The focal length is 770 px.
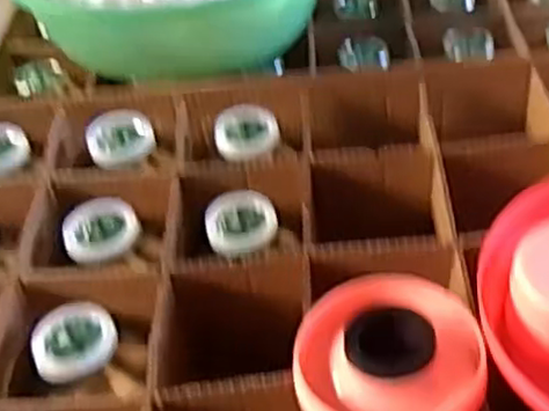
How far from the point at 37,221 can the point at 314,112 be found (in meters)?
0.276

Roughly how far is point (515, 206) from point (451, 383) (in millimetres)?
143

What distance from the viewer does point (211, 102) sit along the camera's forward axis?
0.789 metres

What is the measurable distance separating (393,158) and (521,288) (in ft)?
0.739

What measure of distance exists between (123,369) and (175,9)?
34.4 cm

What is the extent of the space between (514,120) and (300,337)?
0.401 meters

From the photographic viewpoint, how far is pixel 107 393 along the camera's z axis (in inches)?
22.94

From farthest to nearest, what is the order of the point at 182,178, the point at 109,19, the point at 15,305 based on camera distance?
the point at 109,19, the point at 182,178, the point at 15,305

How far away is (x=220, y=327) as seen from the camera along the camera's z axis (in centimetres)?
61.2

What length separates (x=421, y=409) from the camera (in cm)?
48.2

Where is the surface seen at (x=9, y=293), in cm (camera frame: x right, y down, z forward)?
(-19.7, 6.7, 61.2)

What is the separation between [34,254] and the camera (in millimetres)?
666

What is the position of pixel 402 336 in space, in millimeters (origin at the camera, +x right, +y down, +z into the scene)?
(82, 85, 492)

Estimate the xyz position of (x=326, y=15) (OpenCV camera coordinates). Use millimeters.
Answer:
(62, -222, 923)

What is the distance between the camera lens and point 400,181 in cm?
69.5

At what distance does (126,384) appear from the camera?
59.6 centimetres

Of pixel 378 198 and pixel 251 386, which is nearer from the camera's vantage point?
pixel 251 386

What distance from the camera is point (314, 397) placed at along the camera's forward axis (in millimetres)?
494

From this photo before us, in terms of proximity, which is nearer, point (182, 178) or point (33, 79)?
point (182, 178)

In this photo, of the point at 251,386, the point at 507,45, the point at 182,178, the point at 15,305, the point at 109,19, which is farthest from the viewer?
the point at 507,45

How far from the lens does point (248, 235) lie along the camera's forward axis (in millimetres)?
651

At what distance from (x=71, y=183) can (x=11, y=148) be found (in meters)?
0.084

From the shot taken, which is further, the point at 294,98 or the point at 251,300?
the point at 294,98
